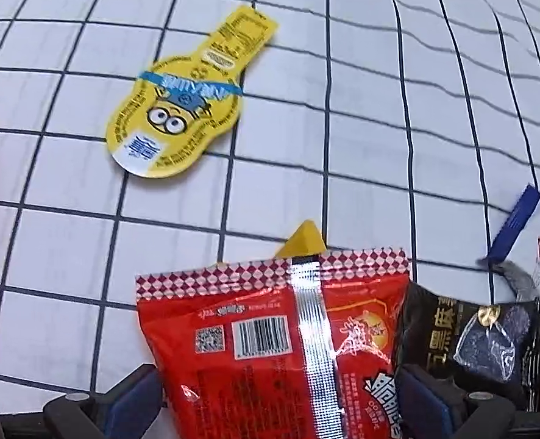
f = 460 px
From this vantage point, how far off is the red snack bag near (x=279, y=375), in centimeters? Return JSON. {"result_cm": 13.2}
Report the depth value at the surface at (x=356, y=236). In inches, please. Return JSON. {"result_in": 8.3}
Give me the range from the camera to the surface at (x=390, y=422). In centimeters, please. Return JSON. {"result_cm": 12.9}
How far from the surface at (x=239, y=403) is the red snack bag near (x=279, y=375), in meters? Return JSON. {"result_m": 0.015}
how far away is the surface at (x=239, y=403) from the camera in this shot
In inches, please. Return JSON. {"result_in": 5.1}
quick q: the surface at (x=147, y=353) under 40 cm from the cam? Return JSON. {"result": true}
